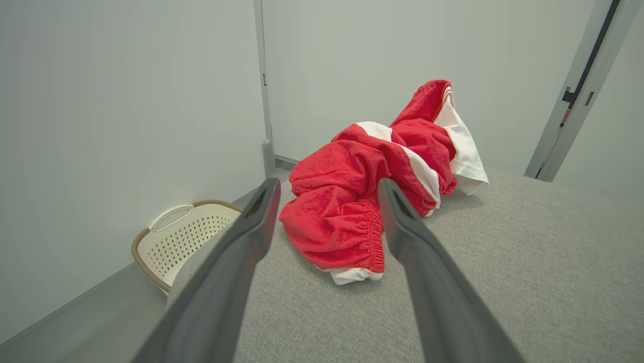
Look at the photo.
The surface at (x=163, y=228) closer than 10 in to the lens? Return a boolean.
false
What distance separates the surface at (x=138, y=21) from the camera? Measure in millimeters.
about 455 mm
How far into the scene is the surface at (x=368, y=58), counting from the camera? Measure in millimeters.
about 804 mm
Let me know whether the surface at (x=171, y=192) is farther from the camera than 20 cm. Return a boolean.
true
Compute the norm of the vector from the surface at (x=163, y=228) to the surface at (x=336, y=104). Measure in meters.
about 0.682 m
